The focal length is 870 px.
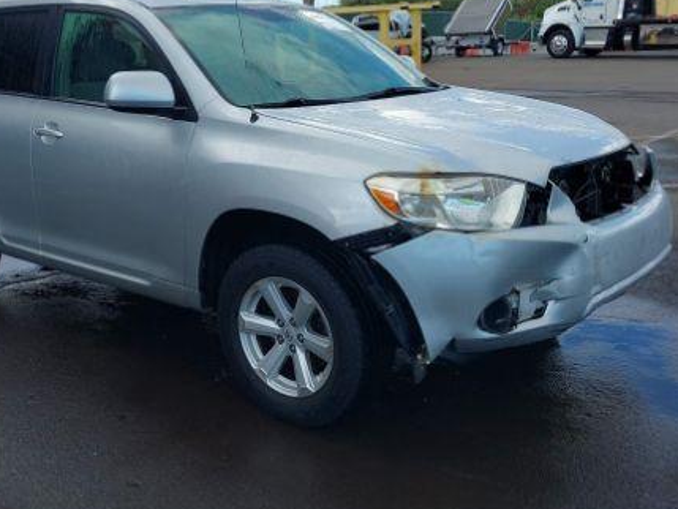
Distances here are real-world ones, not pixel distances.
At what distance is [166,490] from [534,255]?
162 cm

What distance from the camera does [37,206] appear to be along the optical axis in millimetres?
4605

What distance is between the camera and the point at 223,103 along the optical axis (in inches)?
148

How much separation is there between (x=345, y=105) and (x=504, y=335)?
1360 millimetres

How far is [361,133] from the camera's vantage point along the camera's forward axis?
3.45 meters

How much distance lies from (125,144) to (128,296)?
5.63 feet

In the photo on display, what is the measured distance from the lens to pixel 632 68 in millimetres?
26568

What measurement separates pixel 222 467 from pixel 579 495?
4.38 feet

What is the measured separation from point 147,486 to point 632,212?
2.29 metres

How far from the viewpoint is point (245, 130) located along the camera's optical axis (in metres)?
3.64

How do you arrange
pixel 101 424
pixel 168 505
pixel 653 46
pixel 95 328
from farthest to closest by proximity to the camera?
1. pixel 653 46
2. pixel 95 328
3. pixel 101 424
4. pixel 168 505

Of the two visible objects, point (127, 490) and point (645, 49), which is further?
point (645, 49)

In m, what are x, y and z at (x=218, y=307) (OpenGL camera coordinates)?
(-0.53, -0.23, -3.84)

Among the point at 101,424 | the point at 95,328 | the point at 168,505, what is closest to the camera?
the point at 168,505

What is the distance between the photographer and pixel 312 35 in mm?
4648

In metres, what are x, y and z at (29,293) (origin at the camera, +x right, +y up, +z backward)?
(-2.05, -0.26, -5.64)

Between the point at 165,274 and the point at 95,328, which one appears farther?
the point at 95,328

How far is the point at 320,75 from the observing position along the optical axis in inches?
169

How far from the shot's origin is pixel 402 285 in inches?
127

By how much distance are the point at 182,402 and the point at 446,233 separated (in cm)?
157

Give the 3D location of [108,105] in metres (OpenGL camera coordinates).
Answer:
(-1.09, 0.70, -4.02)

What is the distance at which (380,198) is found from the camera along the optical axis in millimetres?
3240

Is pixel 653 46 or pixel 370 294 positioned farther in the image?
pixel 653 46
